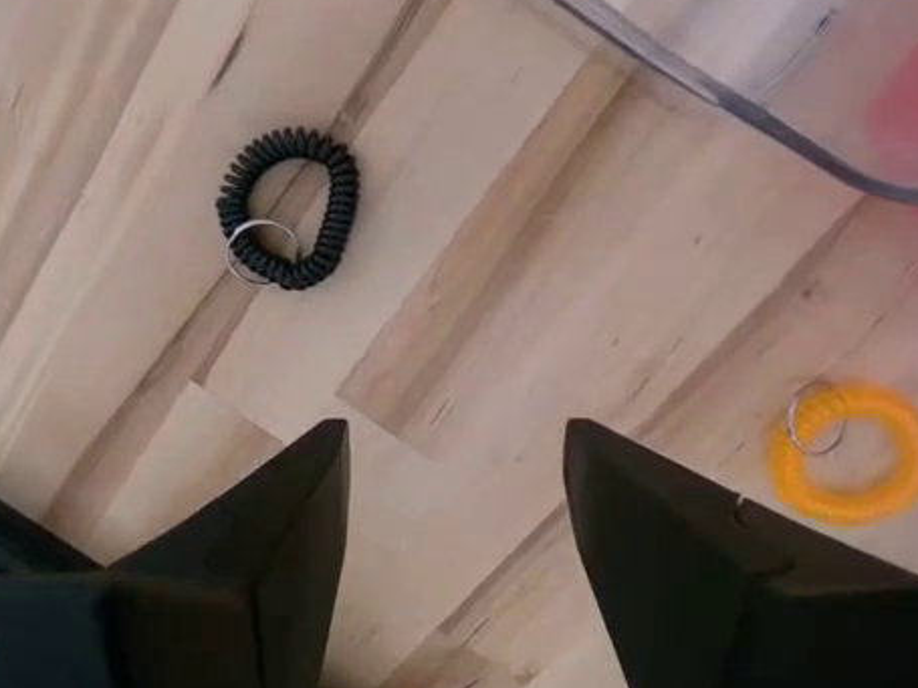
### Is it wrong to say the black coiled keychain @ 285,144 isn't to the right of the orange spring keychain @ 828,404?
No

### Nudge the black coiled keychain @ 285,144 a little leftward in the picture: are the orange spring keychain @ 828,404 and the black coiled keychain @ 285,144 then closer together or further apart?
Further apart

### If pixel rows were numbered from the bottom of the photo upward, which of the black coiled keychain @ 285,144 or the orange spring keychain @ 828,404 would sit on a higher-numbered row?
The black coiled keychain

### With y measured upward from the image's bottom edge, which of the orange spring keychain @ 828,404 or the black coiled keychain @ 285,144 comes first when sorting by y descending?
The black coiled keychain

